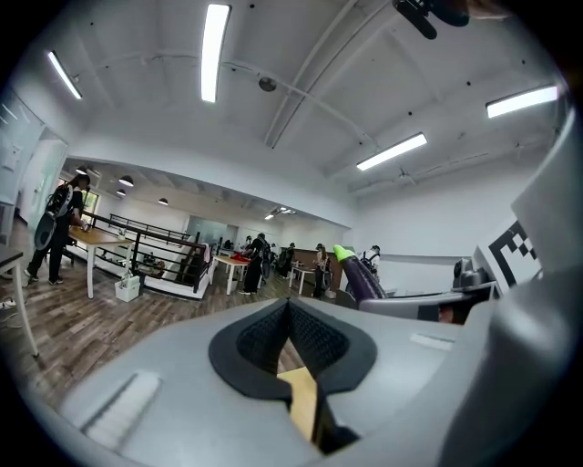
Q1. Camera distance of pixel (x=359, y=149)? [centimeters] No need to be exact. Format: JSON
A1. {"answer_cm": 257}

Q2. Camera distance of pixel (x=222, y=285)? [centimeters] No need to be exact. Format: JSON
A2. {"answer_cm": 334}

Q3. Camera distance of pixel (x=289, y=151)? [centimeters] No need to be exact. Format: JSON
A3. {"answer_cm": 322}

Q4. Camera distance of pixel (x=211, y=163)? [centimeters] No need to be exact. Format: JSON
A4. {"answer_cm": 243}

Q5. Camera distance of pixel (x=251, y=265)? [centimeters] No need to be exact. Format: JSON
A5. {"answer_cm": 320}

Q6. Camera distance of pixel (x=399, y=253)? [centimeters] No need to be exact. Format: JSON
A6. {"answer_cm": 275}

